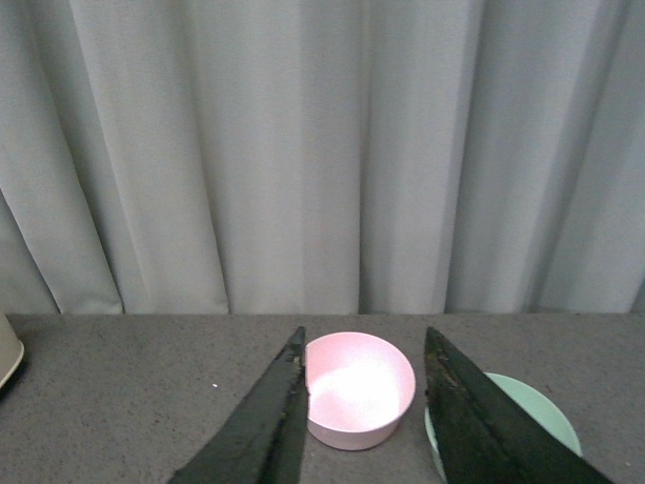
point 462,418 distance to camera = 77 mm
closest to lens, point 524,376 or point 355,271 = point 524,376
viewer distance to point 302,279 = 515 mm
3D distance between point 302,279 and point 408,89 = 246 mm
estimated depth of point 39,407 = 424 mm
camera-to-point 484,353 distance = 480 mm
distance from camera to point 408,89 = 414 mm
